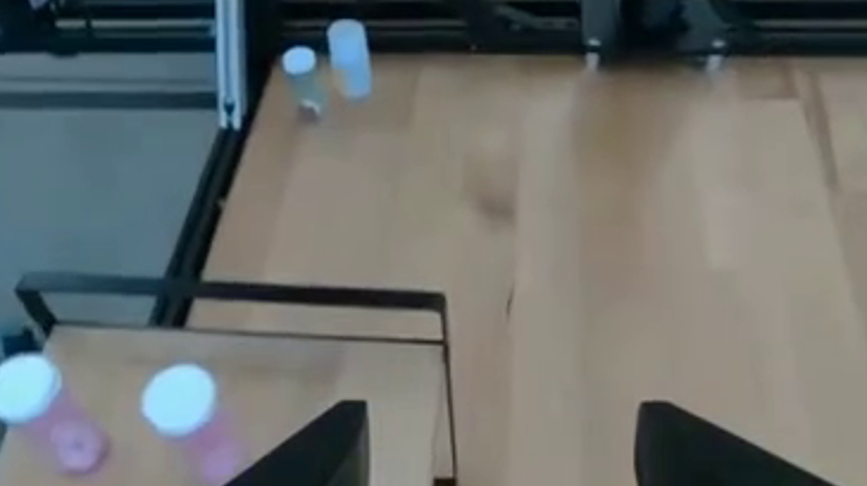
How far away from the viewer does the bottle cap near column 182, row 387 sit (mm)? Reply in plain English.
Relative to the camera, the bottle cap near column 182, row 387 sits at a depth of 288 mm.
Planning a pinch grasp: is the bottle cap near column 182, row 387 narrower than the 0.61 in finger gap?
no
